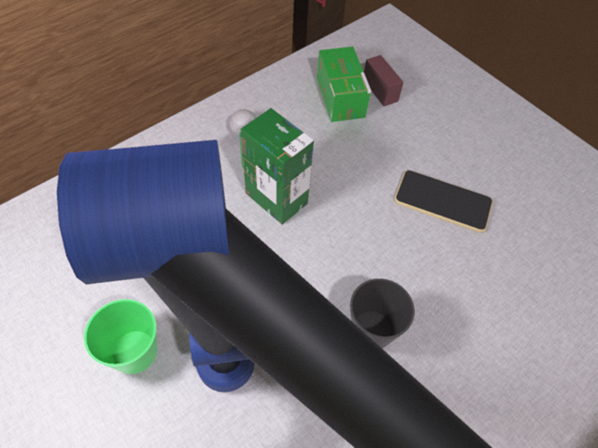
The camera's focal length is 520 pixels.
### The box near (343,84) or the cup near (382,310): which one is farther away from the camera?
The box.

### How far does the block near (383,80) lie from the point of view of this shot? Write numbers in words.
Ninety-seven centimetres.

### What's the depth to the spot at (589,253)? Write numbers in words.
Eighty-four centimetres.

### dist the spot at (492,16) to the cup near (382,310)? Write numbers in words.
Two hundred three centimetres.

### I want to know how far the spot at (492,16) is from the camera. Write numbers in words.
Two hundred thirty-one centimetres.

### How much distance separates the camera from the spot at (522,87)? Write numbers in words.
Two hundred seven centimetres.

### How far is the spot at (430,107) from where the picture was taken? Write numbers in words.
One hundred one centimetres.

